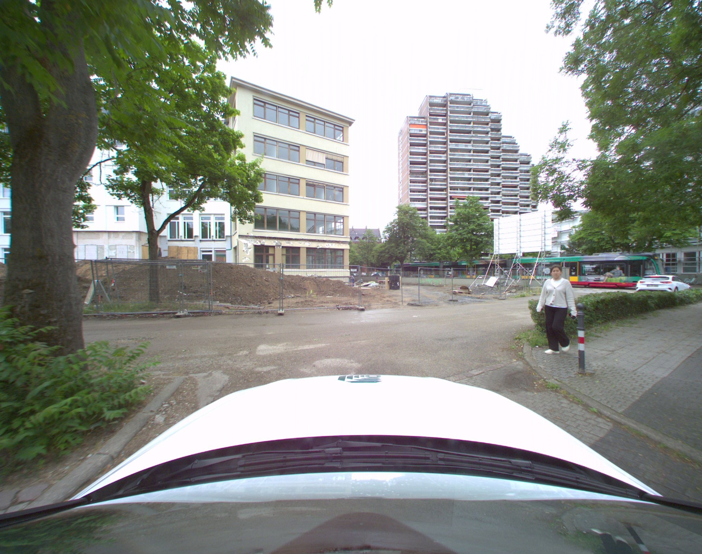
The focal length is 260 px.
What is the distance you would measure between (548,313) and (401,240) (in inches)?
1501

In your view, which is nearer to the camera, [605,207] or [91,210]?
[605,207]

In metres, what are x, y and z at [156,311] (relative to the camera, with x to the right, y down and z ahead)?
(-7.40, 1.32, 9.74)

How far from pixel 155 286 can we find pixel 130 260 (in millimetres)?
24505

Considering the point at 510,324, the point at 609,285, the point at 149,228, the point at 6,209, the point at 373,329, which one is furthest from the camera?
the point at 6,209

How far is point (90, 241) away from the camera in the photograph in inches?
1108

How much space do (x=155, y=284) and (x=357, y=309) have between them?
821 cm

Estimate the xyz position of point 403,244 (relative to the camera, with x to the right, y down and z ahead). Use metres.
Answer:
(8.02, -5.06, 43.76)

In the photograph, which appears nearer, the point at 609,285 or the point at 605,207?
the point at 605,207

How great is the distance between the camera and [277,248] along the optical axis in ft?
96.1

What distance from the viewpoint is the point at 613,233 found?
33.1 ft

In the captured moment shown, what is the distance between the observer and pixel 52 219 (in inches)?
108

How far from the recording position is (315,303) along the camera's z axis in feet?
44.7

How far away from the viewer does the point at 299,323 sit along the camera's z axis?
339 inches

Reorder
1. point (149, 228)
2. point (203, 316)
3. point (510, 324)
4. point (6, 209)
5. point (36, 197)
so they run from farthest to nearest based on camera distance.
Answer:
point (6, 209) > point (149, 228) > point (203, 316) > point (510, 324) > point (36, 197)

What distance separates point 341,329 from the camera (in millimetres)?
7685

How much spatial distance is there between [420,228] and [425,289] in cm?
1881

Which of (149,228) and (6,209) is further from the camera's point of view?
(6,209)

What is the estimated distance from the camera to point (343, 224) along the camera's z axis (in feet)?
111

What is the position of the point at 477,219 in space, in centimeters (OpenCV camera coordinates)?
(1460, -668, 3160)

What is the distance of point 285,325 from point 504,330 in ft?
20.8

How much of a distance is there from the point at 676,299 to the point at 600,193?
364 inches

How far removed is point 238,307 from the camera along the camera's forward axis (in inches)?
444
